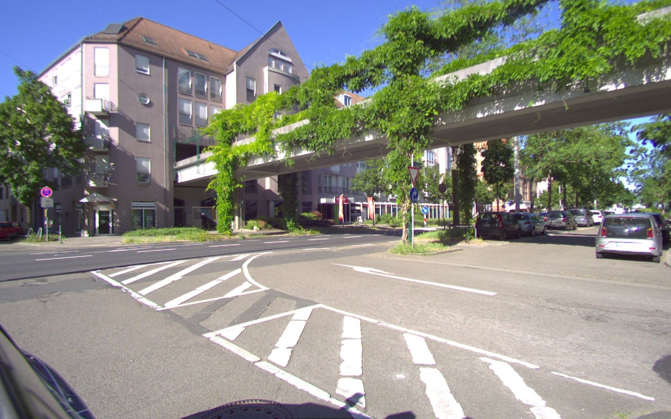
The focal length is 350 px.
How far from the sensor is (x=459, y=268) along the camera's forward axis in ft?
31.2

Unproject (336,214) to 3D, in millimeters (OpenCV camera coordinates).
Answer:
(799, 857, 45576)

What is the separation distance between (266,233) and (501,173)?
1869cm

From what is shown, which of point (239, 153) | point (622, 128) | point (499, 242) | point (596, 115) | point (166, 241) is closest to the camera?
point (596, 115)

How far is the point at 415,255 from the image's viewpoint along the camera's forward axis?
12.3 metres

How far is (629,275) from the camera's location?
334 inches

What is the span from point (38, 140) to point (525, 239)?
3050 cm

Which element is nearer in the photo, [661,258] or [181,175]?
[661,258]

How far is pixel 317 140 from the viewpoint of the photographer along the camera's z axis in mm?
17374

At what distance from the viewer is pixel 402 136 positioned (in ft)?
44.7

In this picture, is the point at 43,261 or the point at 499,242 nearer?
the point at 43,261

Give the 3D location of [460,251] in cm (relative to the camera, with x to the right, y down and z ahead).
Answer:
(516, 167, 1384)

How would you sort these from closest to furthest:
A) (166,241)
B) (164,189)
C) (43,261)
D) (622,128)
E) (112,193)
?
(43,261), (166,241), (112,193), (164,189), (622,128)

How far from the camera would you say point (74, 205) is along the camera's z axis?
2945 cm

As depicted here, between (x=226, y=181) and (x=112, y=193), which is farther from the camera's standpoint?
(x=112, y=193)

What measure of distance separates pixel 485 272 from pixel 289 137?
12417 millimetres

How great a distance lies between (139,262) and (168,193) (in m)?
21.7

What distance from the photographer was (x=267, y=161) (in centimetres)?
2136

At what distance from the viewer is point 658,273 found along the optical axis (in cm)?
883

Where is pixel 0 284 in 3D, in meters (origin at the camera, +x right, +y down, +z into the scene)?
(-7.09, 1.59, 7.50)

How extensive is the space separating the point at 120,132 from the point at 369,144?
73.7 feet

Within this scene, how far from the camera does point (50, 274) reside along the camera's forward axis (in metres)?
8.80

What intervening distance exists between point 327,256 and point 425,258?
3.36 meters
